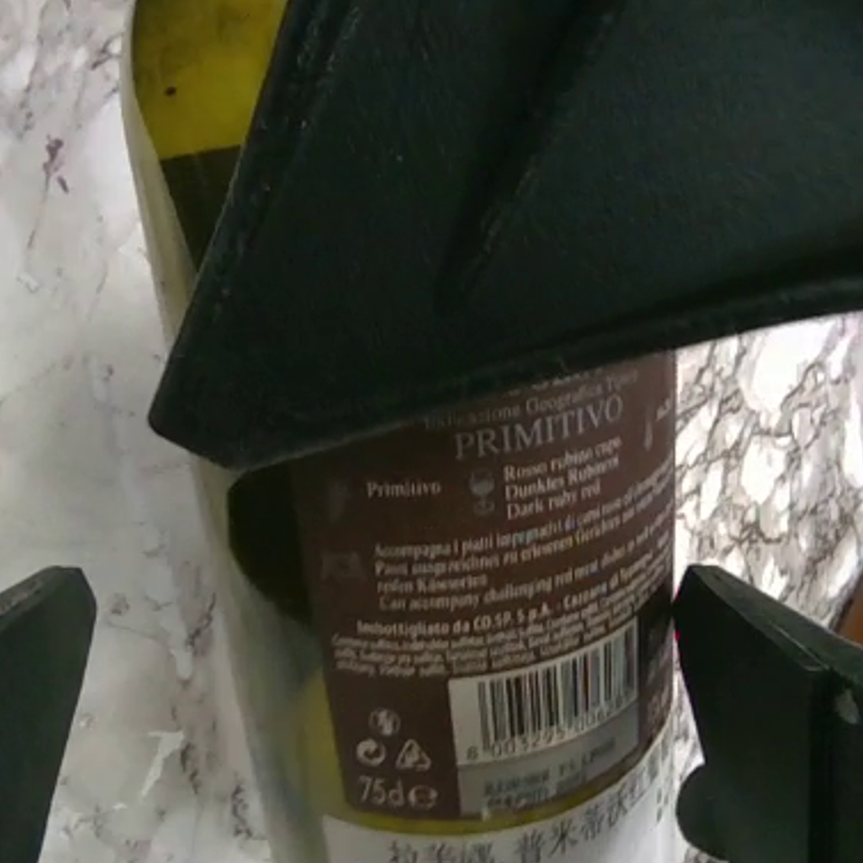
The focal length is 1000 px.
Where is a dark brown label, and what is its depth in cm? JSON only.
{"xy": [484, 518], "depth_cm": 11.9}
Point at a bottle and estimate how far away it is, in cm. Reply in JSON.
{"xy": [438, 557], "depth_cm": 12.1}
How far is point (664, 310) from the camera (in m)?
0.094
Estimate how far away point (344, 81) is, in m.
0.090
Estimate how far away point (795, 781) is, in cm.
10.3
